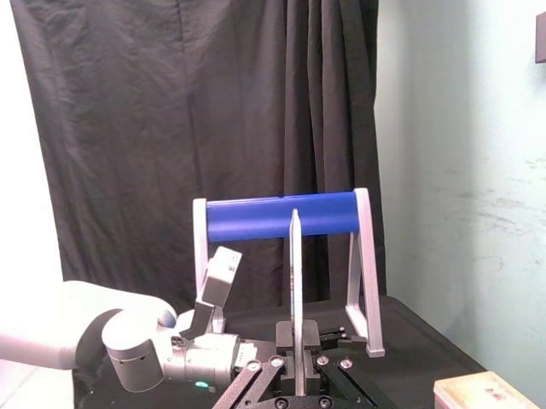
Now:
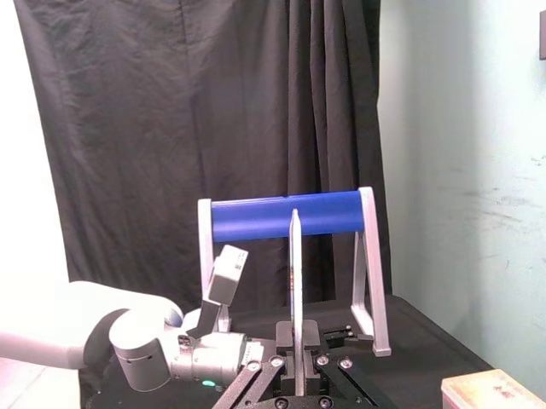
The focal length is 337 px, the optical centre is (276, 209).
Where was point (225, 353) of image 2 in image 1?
[218, 354]
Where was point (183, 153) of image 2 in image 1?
[179, 152]
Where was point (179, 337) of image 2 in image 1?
[172, 338]
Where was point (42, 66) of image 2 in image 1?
[37, 61]
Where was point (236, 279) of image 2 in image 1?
[229, 281]
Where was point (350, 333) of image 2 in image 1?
[343, 335]
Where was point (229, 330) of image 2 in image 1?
[223, 330]
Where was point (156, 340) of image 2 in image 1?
[149, 341]
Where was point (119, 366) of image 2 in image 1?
[111, 367]
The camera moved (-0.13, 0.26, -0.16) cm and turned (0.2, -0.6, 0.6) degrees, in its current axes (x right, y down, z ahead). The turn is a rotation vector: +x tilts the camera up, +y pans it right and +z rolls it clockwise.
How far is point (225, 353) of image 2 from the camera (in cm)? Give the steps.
Same point in image 1: (218, 354)
Lens distortion: small
With the camera's turn undone = (218, 354) rotated by (-0.2, 0.6, -0.6) degrees = (223, 356)
Disparity in y = 356 - 353 = 3 px, too small to triangulate
Depth by eye ~ 36.2 cm
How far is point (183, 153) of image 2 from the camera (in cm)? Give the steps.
Same point in image 1: (179, 152)
Lens distortion: small
With the camera's turn undone = (179, 152) rotated by (-0.2, 0.6, -0.6) degrees = (182, 154)
Disparity in x = 182 - 183 = -1 px, too small to triangulate
Depth by eye ~ 126.3 cm
